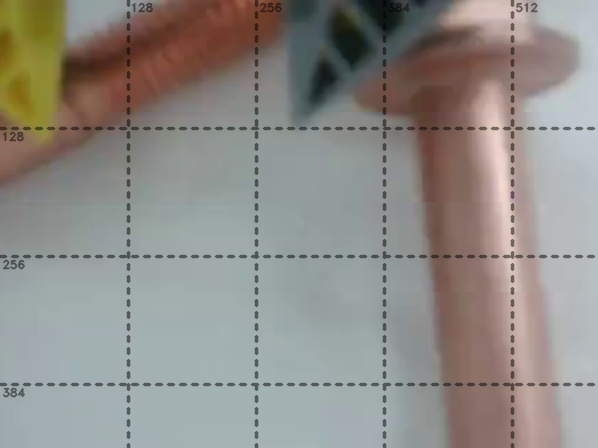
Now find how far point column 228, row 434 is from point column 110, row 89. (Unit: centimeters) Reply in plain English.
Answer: As the crow flies, point column 110, row 89 to point column 228, row 434 is 8.4 cm.
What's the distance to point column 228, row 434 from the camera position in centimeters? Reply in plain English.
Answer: Relative to the camera, point column 228, row 434 sits at a depth of 15.1 cm.
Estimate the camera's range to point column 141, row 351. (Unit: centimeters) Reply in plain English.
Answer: By my estimate, point column 141, row 351 is 14.9 cm from the camera.
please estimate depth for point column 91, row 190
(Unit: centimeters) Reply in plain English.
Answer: Point column 91, row 190 is at a depth of 14.7 cm.
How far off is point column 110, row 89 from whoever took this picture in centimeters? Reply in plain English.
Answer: The camera is separated from point column 110, row 89 by 13.3 cm.
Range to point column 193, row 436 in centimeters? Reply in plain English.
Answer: The distance from the camera to point column 193, row 436 is 15.0 cm.
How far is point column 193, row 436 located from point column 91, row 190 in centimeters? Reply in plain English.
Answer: Point column 193, row 436 and point column 91, row 190 are 6.3 cm apart.
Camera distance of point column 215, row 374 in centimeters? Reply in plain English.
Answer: By my estimate, point column 215, row 374 is 15.0 cm from the camera.
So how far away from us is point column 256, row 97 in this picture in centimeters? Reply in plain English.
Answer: The estimated depth of point column 256, row 97 from the camera is 15.0 cm.
